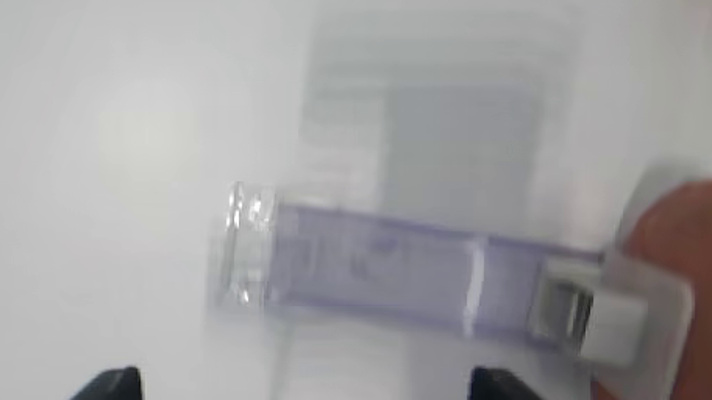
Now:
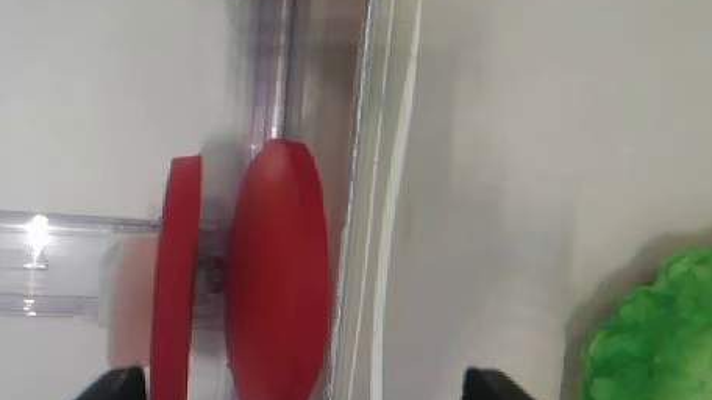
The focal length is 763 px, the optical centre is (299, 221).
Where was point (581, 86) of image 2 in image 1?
out of view
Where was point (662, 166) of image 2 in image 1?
out of view
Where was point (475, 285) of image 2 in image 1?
out of view
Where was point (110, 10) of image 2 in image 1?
out of view
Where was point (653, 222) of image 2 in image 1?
out of view
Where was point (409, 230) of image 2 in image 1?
out of view
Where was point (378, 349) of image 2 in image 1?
out of view
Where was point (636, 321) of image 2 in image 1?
out of view
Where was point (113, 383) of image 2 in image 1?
on the gripper
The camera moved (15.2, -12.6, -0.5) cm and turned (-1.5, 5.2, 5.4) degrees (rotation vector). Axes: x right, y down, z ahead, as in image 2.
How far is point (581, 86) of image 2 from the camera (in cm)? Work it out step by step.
Same point in image 1: out of view, so can't triangulate
Depth by eye ≈ 26.4 cm
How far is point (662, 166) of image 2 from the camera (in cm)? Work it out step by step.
Same point in image 1: out of view, so can't triangulate
Depth by eye ≈ 27.1 cm
